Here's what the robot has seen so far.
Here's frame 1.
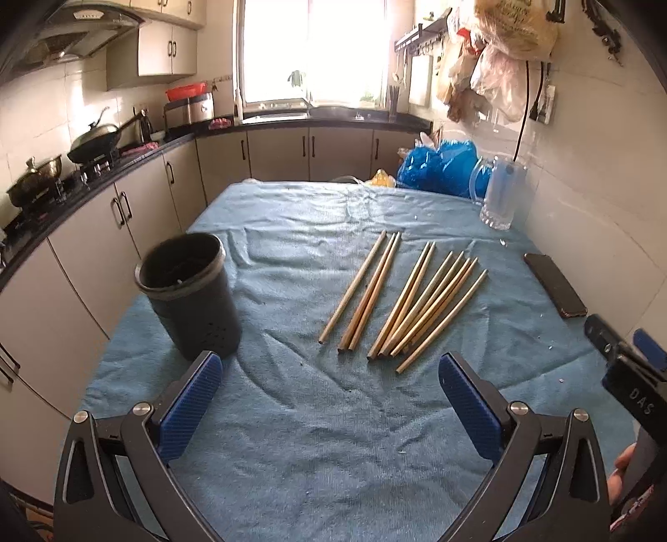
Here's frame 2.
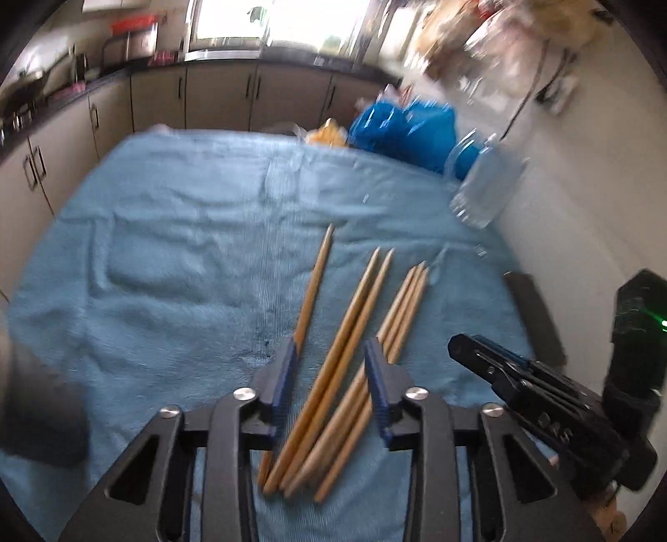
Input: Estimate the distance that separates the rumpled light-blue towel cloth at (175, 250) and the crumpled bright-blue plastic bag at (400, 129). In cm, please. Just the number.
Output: 60.2
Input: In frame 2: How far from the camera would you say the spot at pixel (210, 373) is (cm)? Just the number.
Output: 15.3
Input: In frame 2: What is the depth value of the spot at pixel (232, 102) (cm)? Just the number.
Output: 99.7
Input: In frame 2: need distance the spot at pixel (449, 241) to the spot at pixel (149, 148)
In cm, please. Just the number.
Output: 47.9
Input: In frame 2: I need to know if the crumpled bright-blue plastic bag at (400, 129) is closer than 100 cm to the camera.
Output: Yes.
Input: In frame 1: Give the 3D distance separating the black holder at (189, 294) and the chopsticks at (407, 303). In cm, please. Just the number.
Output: 22.7
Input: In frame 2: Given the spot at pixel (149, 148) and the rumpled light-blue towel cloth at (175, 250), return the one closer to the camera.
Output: rumpled light-blue towel cloth at (175, 250)
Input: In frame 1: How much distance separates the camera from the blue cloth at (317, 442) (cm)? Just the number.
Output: 17.2
